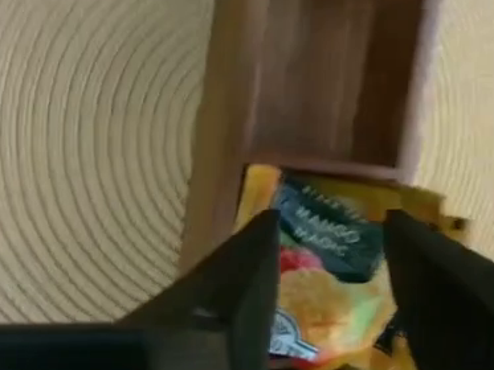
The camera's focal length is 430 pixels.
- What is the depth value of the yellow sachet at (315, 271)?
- 146 mm
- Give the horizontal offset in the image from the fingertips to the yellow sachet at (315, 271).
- Left 6 mm
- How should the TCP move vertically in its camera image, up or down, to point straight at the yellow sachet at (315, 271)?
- Down
